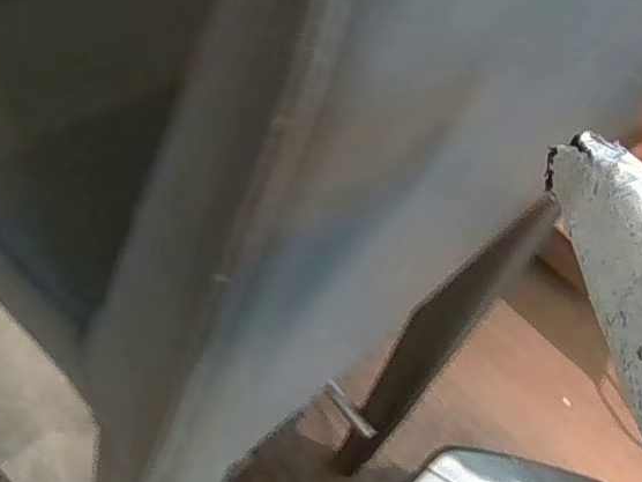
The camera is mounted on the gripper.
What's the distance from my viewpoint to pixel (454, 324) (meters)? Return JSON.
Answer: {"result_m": 0.62}
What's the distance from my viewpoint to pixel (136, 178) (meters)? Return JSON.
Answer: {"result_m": 0.28}
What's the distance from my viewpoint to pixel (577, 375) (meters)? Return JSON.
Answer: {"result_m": 1.08}
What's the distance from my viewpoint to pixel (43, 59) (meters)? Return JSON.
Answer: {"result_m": 0.30}
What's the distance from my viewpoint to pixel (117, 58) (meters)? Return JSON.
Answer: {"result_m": 0.32}
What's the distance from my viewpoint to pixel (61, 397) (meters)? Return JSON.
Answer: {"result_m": 0.80}
